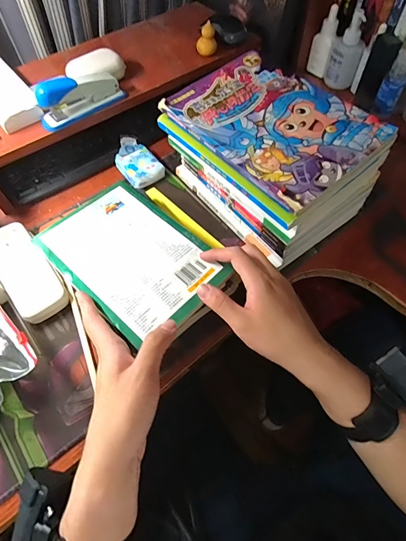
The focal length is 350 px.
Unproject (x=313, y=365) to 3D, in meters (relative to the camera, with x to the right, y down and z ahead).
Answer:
(0.111, 0.094, 0.349)

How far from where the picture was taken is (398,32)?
0.561m

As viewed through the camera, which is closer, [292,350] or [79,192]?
[292,350]

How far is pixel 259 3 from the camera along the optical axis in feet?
1.976

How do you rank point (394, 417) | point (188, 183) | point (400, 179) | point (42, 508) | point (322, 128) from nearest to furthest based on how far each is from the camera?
1. point (42, 508)
2. point (394, 417)
3. point (322, 128)
4. point (188, 183)
5. point (400, 179)

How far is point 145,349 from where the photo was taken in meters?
0.303

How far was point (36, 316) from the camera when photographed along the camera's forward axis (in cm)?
43.2

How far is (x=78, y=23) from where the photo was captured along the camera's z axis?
1.984 feet

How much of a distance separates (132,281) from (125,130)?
0.326 metres

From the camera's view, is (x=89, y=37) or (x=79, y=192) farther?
(x=89, y=37)

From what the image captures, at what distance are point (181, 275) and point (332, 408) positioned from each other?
216mm

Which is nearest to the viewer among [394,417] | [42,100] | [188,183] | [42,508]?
[42,508]

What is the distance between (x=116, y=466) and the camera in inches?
10.78

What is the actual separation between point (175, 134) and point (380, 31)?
16.72 inches

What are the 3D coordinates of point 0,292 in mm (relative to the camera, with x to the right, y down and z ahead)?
(-254, 27, 437)

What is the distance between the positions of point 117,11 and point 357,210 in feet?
1.857

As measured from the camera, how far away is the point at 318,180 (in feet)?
1.196

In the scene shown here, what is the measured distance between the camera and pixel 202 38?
1.850ft

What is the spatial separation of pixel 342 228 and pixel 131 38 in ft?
1.634

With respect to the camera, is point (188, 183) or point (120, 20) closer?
point (188, 183)

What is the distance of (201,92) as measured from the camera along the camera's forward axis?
446mm

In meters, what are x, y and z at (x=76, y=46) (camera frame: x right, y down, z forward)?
(-0.233, -0.413, 0.622)

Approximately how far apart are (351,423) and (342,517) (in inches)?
6.81
